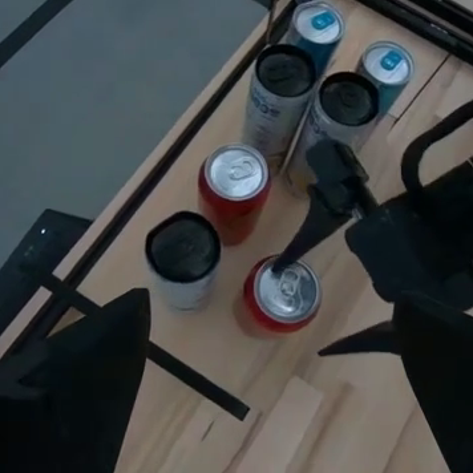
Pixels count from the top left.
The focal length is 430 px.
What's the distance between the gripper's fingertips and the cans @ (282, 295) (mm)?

234

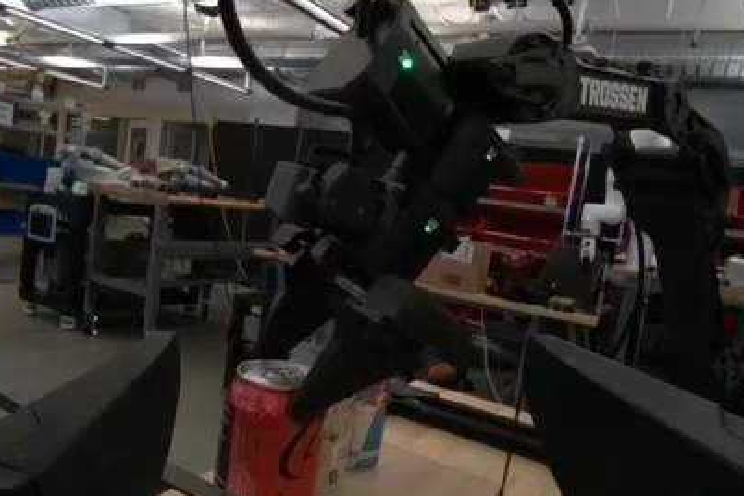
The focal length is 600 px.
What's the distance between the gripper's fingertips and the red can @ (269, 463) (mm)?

271

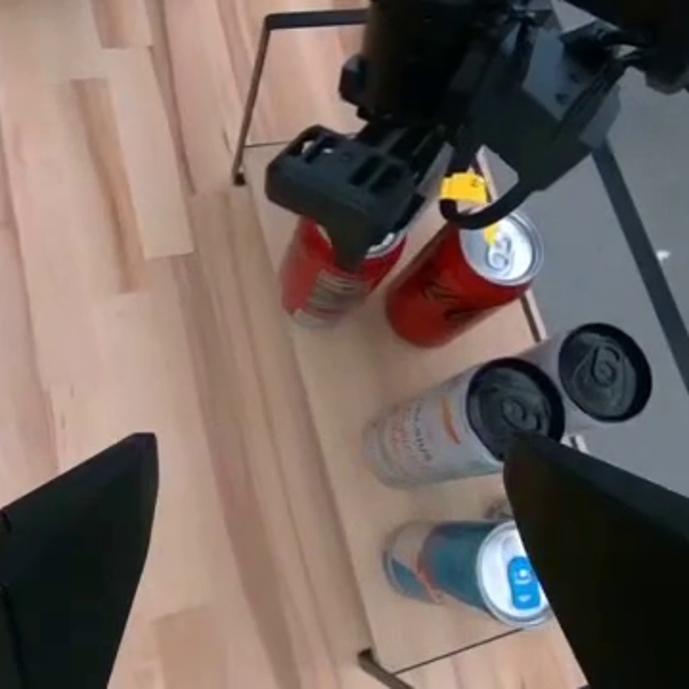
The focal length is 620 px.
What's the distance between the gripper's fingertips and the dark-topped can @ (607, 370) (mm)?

276

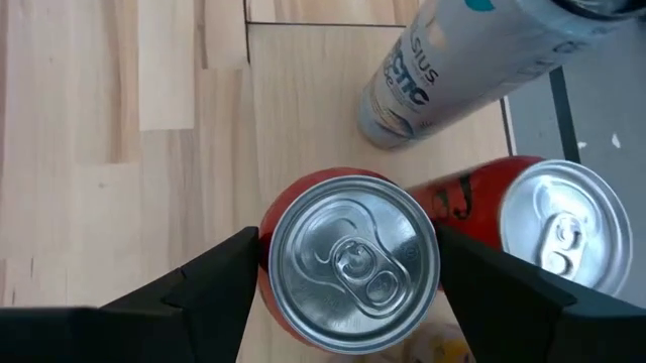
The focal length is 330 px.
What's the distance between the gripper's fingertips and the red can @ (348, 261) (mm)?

10

